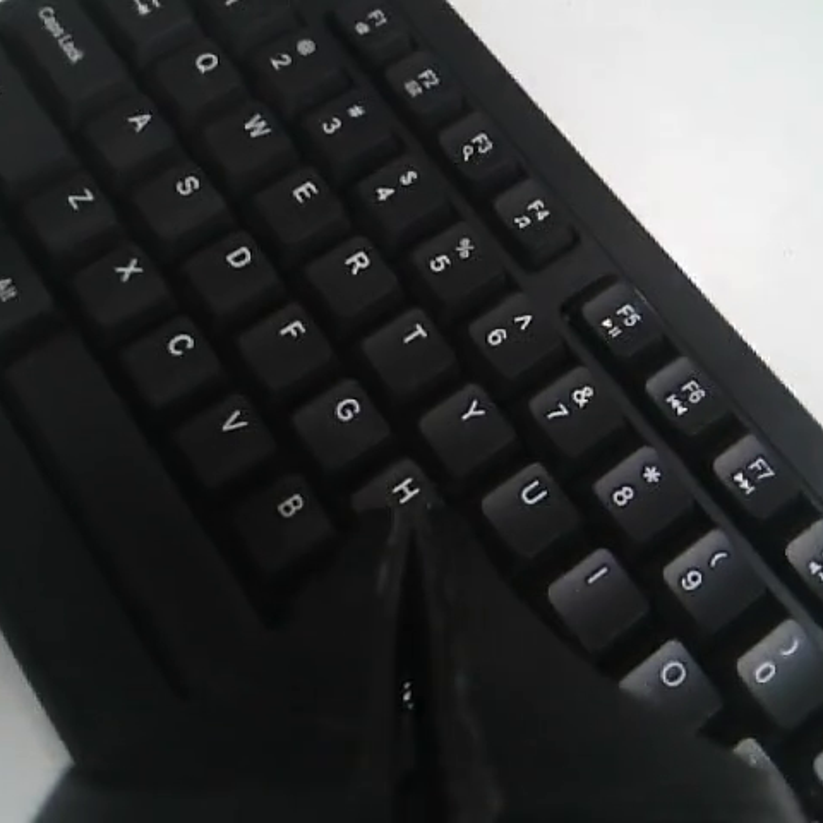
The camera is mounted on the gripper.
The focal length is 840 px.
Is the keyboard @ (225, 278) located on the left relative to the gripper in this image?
yes
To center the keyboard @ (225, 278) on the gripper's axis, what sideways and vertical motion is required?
Left by 3.5 centimeters, then up by 3.4 centimeters.
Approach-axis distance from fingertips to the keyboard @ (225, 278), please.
About 6.1 centimeters.
